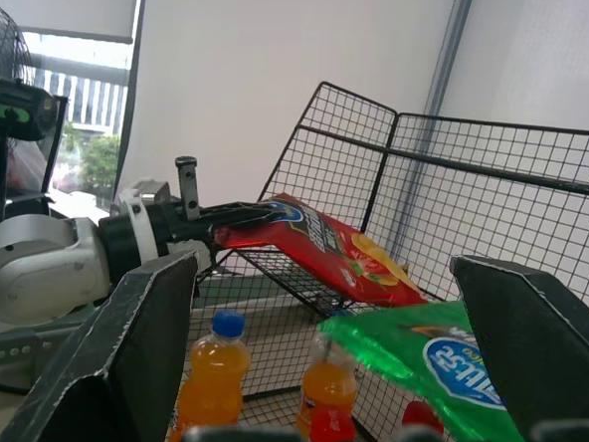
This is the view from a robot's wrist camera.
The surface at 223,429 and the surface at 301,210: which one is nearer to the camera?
The surface at 223,429 is nearer.
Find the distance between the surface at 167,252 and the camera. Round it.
About 11in from the camera.
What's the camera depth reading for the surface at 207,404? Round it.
About 13in.
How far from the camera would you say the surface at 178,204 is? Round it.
12in.
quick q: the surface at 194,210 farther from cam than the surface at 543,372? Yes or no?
Yes.
